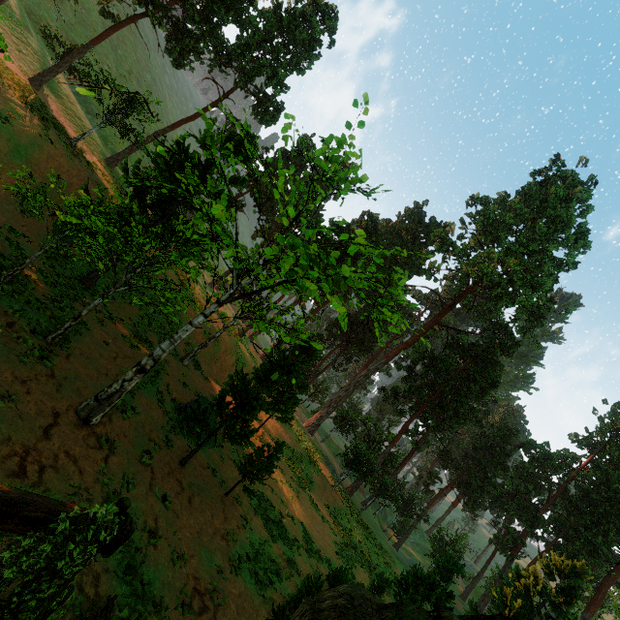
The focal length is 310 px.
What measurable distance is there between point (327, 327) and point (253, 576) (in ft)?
126

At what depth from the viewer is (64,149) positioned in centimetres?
2177

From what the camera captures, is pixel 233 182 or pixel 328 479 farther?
pixel 328 479

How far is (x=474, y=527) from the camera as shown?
76.7 meters

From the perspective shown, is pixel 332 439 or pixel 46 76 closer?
pixel 46 76

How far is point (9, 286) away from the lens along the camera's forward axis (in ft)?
41.0

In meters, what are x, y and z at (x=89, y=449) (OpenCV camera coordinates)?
(-7.03, 4.46, 9.88)

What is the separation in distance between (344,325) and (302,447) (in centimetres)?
3020

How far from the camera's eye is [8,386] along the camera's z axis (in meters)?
9.00

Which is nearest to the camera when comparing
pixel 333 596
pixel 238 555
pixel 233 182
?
pixel 333 596

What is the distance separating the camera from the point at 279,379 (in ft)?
49.9

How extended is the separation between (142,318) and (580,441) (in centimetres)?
5824

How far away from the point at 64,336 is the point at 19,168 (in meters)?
13.0

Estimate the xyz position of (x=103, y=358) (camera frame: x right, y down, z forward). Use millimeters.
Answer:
(-9622, 2276, 14422)

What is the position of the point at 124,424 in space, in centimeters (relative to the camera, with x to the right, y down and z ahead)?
(-741, 458, 1238)

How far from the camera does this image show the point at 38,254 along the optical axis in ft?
41.9

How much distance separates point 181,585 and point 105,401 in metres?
6.23

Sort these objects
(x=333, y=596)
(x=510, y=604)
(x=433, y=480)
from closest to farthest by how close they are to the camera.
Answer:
1. (x=333, y=596)
2. (x=510, y=604)
3. (x=433, y=480)

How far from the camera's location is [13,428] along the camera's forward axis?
8.04 metres

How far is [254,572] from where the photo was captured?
12.6 meters

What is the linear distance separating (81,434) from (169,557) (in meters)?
4.82

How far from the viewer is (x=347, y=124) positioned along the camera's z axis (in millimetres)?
7508

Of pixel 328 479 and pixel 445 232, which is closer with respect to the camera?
pixel 328 479
